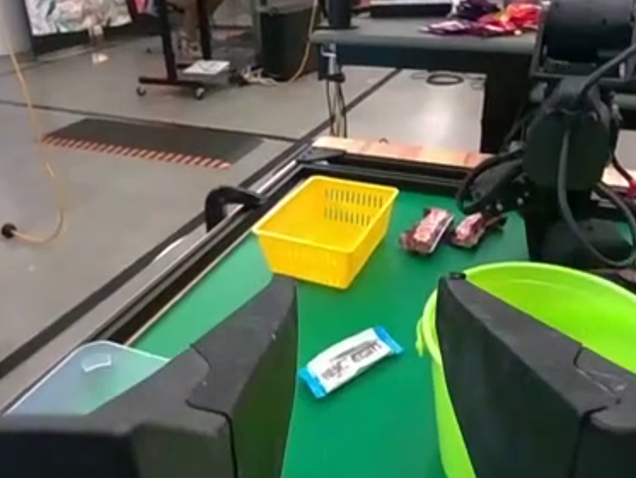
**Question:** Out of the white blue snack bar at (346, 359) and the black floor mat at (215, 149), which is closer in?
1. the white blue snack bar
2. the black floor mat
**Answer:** 1

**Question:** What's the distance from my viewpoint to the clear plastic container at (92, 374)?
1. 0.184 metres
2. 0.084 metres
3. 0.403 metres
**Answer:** 3

